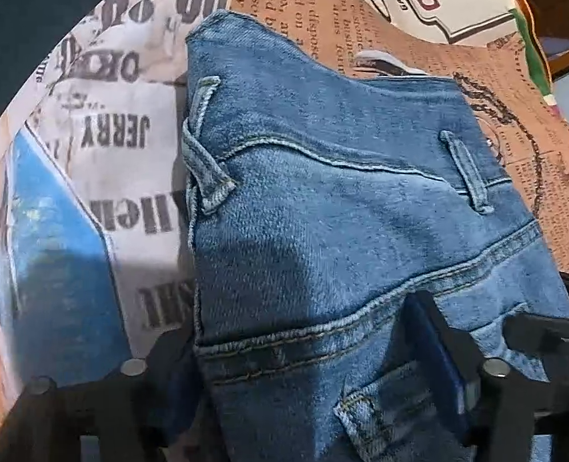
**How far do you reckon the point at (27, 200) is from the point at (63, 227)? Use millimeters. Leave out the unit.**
19

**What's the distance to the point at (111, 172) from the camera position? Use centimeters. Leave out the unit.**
12.0

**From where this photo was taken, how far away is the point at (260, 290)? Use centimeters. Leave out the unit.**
9.4

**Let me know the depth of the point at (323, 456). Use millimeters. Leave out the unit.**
86

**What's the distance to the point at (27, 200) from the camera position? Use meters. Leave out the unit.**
0.104

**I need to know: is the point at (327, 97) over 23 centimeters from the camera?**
no

